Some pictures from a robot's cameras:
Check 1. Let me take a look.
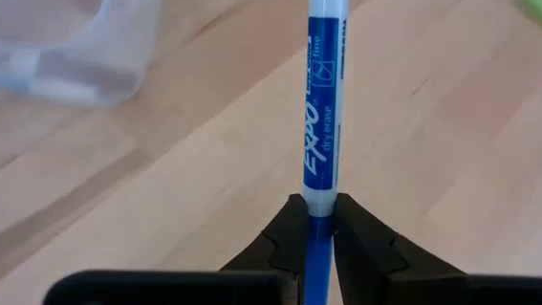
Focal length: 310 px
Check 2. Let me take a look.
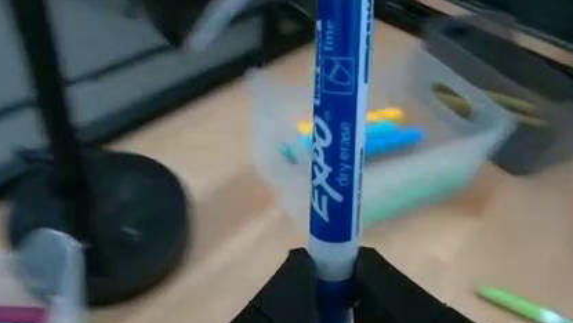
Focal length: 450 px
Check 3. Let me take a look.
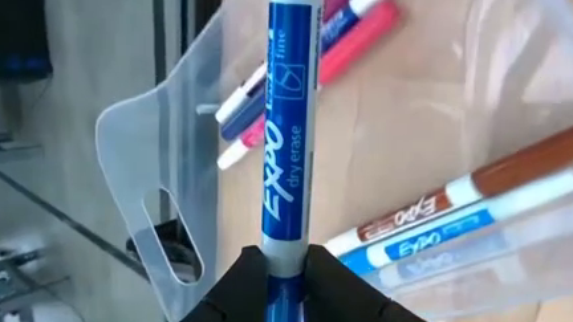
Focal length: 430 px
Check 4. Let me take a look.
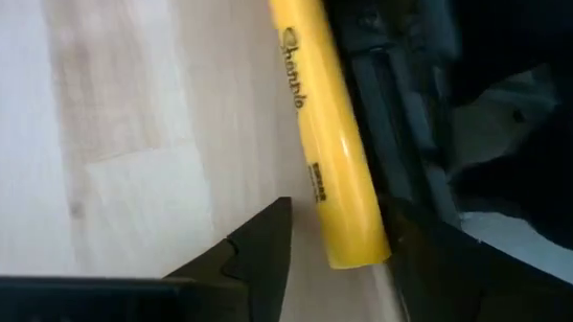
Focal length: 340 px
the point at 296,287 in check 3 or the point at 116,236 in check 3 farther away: The point at 116,236 in check 3.
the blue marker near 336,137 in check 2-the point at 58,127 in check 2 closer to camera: The blue marker near 336,137 in check 2.
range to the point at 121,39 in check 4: 0.138 m.
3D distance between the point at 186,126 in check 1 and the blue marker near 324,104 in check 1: 0.132 m.
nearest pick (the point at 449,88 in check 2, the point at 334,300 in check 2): The point at 334,300 in check 2.
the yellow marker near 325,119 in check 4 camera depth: 0.107 m.
